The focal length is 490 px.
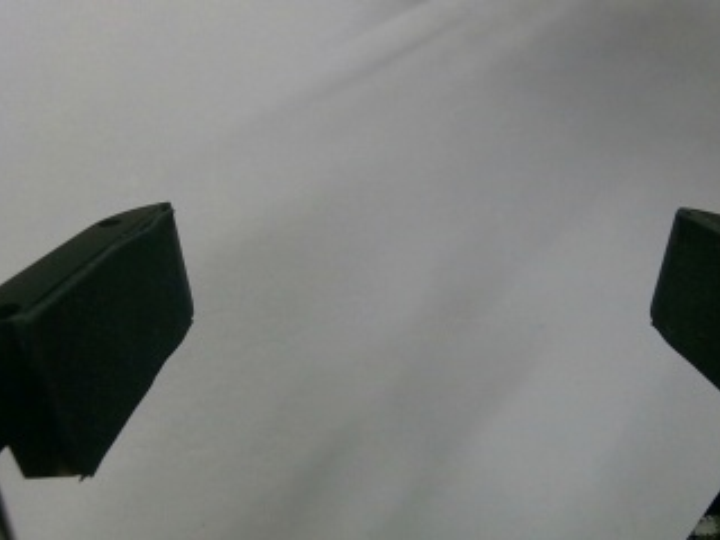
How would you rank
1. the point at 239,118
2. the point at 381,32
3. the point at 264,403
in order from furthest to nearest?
the point at 381,32
the point at 239,118
the point at 264,403

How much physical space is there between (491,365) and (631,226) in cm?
9.3

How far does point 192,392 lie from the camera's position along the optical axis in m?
0.171

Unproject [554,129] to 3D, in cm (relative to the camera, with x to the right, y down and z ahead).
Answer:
(9.6, -6.9, 23.4)

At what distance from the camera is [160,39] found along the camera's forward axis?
0.274 metres

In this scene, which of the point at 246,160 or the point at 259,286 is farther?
the point at 246,160

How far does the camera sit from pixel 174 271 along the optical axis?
0.292 feet

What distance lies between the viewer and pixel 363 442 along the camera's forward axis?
6.32 inches

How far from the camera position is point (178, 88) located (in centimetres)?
25.2

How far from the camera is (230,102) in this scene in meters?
0.247

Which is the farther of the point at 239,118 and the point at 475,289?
the point at 239,118

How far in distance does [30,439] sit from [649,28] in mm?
342

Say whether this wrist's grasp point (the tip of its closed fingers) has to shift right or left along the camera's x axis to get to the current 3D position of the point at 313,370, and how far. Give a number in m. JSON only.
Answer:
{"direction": "left", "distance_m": 0.028}

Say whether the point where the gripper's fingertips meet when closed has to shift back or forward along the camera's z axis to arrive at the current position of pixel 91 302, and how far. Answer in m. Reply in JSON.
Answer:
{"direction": "back", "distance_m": 0.039}

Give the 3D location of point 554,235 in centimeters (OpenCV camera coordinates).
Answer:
(8.2, -1.5, 20.2)

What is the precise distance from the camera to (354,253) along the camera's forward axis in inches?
7.85

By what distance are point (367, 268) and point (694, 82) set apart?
0.213m

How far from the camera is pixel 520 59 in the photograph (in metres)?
0.262

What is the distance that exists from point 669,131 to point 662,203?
0.049 m

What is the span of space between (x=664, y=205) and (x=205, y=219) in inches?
7.89

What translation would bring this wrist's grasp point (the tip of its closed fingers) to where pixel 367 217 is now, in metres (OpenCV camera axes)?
(-0.009, -0.018, 0.102)

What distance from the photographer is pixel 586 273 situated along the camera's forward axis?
0.629 ft

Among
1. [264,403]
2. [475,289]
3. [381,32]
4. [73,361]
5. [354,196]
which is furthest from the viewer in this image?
[381,32]

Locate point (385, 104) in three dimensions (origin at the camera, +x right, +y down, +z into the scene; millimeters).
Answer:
(13, -83, 244)

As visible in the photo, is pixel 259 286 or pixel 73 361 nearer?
pixel 73 361

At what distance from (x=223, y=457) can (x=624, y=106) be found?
0.804 feet

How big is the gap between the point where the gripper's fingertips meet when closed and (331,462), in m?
0.086
